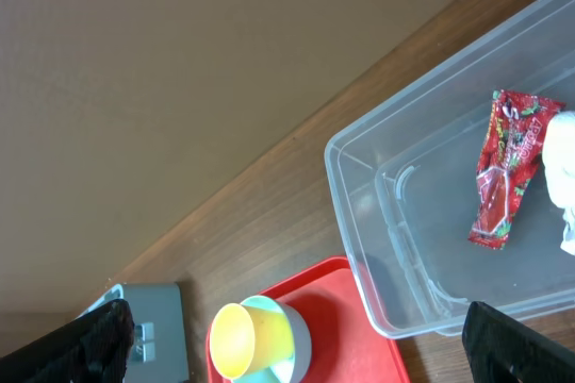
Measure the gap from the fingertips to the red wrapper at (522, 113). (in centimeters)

28.9 centimeters.

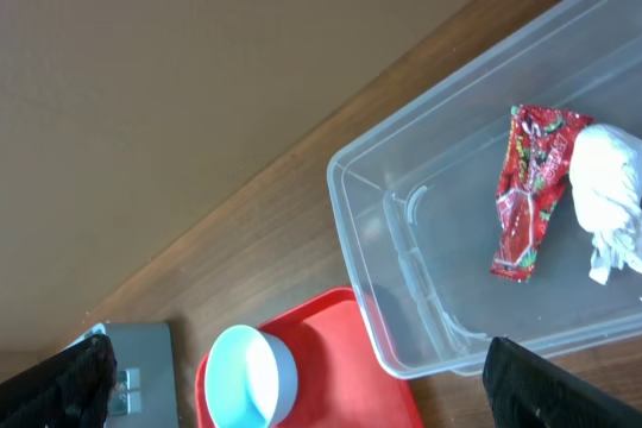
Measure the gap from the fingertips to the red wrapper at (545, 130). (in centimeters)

29.3 centimeters.

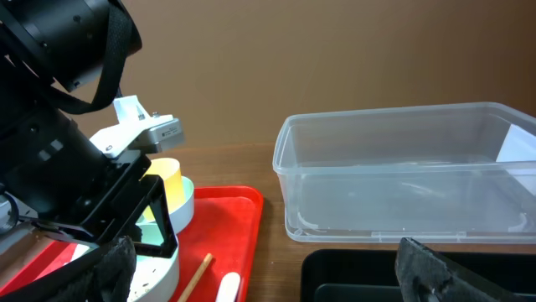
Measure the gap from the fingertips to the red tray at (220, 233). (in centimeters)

29.6 centimeters.

